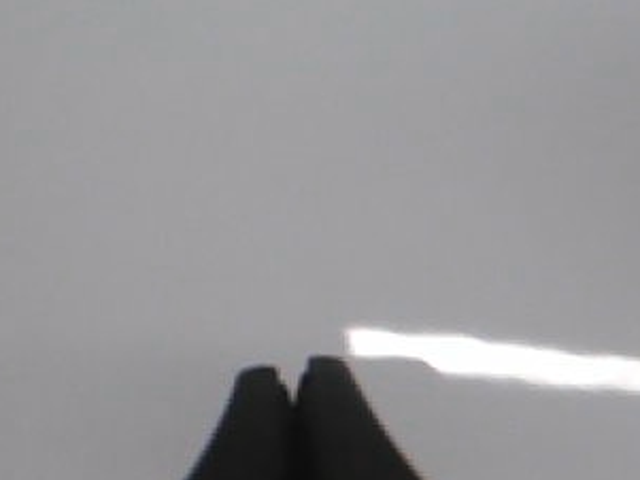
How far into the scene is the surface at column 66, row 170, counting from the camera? The surface at column 66, row 170 sits about 12.2 in away.
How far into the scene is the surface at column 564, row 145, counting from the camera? The surface at column 564, row 145 sits about 11.8 in away.
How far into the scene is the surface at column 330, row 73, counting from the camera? The surface at column 330, row 73 sits about 12.1 in away.
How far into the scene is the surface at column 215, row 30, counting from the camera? The surface at column 215, row 30 sits about 12.3 in away.
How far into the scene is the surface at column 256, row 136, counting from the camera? The surface at column 256, row 136 sits about 12.1 in away.
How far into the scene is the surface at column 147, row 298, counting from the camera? The surface at column 147, row 298 sits about 11.9 in away.
